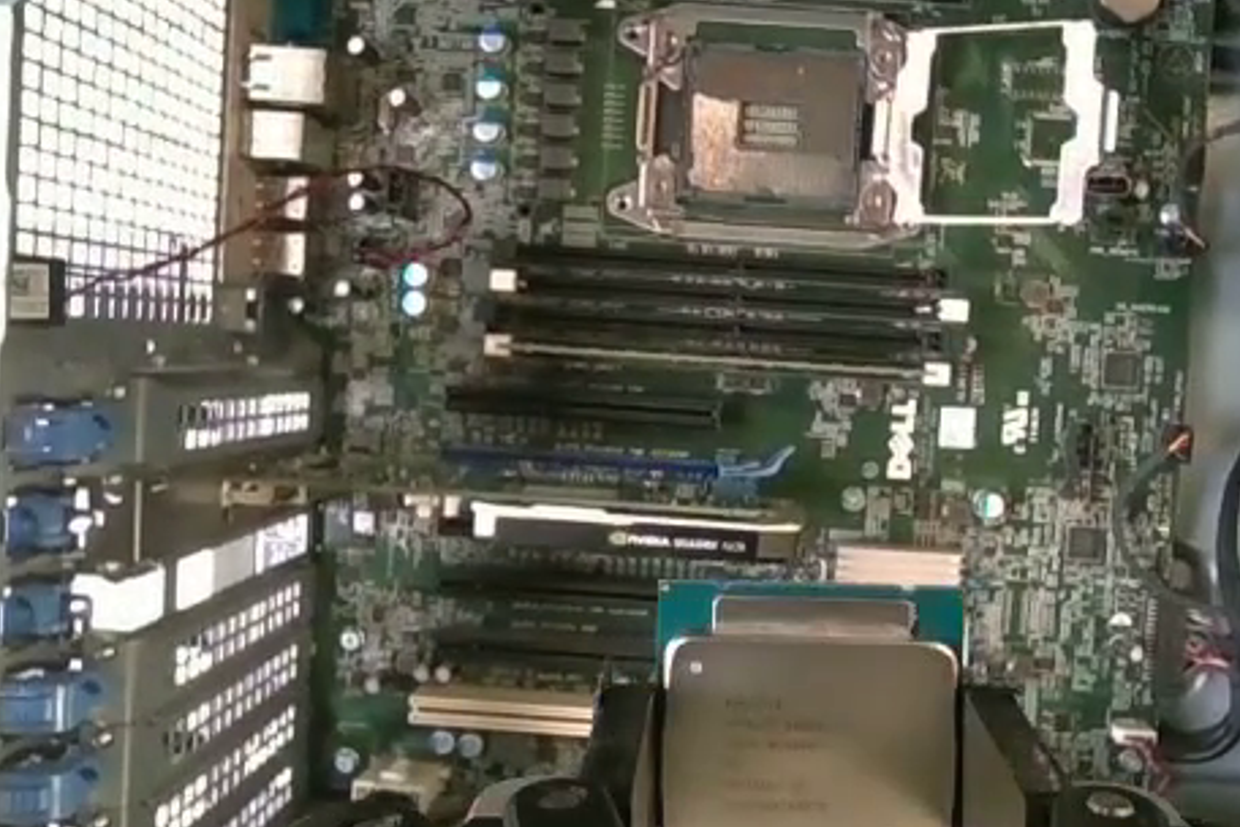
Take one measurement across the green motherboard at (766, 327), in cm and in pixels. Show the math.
True size: about 28.4 cm
Opposite edges: (331, 306), (1184, 349)
Size in pixels = sqrt((1184 - 331)^2 + (349 - 306)^2) = 854 px
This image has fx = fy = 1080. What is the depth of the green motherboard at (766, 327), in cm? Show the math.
Distance = focal length * true size / size in pixels = 1080 * 28.4 / 854 = 35.9 cm
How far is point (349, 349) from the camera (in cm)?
35.8
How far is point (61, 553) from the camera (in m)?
0.245
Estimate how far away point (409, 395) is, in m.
0.358
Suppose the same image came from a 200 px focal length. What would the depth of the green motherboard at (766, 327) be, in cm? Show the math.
Distance = focal length * true size / size in pixels = 200 * 28.4 / 854 = 6.7 cm
